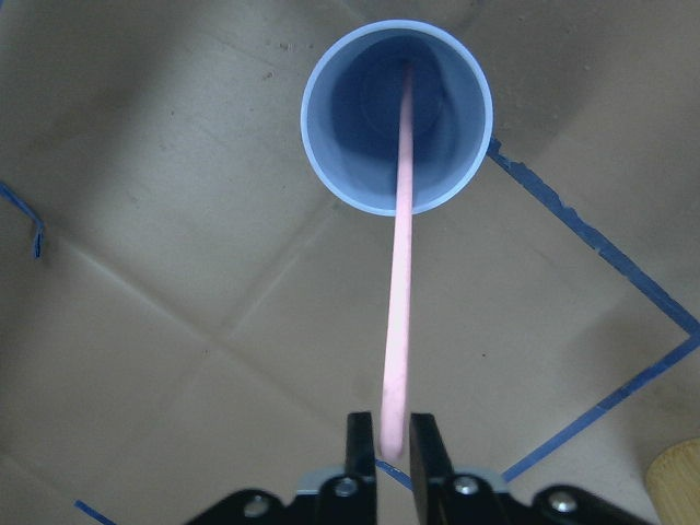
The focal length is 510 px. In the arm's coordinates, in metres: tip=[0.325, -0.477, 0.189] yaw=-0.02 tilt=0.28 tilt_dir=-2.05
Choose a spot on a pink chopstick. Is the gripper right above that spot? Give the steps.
Pink chopstick: at (399, 295)
Going straight down, the gripper lands at: (405, 254)
Offset right in the image ≈ 0.001 m
Offset up in the image ≈ 0.037 m, after correcting for the viewing angle (in raw pixels, the point is below the landing spot)
Image right, in the arm's axes = (cos(yaw), sin(yaw)) = (cos(-0.02), sin(-0.02)) = (1.000, -0.020)
Image up, in the arm's axes = (-sin(yaw), cos(yaw)) = (0.020, 1.000)
Move = offset right × image right + offset up × image up = 0.001 × (1.000, -0.020) + 0.037 × (0.020, 1.000) = (0.002, 0.037) m
Goal = tip + move = (0.325, -0.477) + (0.002, 0.037) = (0.327, -0.440) m
Distance to move = √(0.002² + 0.037²) = 0.037 m
Lined up (within 0.02 m)? 0.037 ≥ 0.02, so no
